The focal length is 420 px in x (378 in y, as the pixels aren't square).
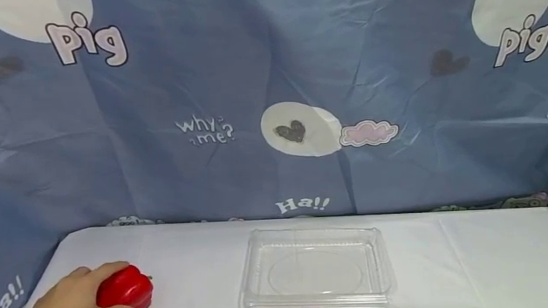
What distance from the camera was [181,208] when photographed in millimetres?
778

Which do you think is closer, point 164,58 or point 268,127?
point 164,58

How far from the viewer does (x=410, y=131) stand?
24.84 inches

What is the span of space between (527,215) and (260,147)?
20.89 inches

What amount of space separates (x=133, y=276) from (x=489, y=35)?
627 mm

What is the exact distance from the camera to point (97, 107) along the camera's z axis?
632 mm

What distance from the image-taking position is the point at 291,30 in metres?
0.489

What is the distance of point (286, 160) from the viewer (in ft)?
2.213

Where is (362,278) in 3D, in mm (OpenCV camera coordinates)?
(144, 224, 675)

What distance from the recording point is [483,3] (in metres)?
0.511

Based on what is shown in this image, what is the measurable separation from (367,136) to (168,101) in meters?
0.296

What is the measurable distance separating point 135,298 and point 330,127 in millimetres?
383

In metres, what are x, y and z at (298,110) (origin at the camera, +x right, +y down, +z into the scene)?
(0.035, -0.071, 0.599)

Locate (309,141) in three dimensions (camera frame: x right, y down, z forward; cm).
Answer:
(5.5, -2.2, 63.7)

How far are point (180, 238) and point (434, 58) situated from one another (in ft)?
1.791

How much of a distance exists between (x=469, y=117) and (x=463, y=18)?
205 millimetres

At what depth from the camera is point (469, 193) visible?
2.565 feet

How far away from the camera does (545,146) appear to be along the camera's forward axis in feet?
2.379

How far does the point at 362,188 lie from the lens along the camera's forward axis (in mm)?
734
